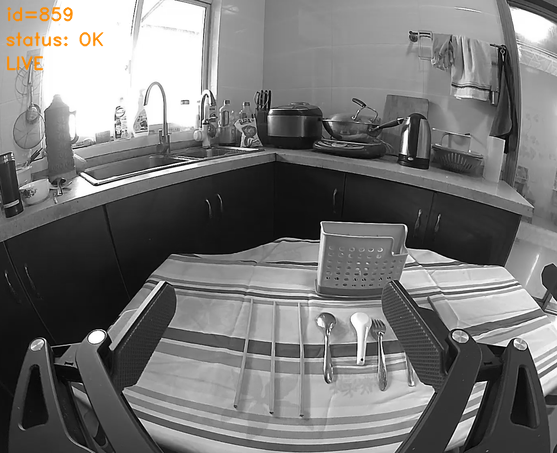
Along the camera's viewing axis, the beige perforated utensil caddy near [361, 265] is 46 cm out.
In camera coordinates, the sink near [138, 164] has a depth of 99 cm.
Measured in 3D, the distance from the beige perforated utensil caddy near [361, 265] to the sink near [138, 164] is 103 cm.
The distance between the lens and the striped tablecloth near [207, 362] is 34 cm.
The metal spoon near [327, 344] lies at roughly 37 cm from the camera.
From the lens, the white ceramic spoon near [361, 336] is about 38 cm away.
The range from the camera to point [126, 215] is 62 cm.
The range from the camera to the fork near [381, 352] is 35 cm.
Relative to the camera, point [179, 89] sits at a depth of 127 cm.
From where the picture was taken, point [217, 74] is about 135 cm away.
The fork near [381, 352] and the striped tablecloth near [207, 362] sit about 28 cm from each other.
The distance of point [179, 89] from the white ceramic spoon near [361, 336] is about 155 cm.
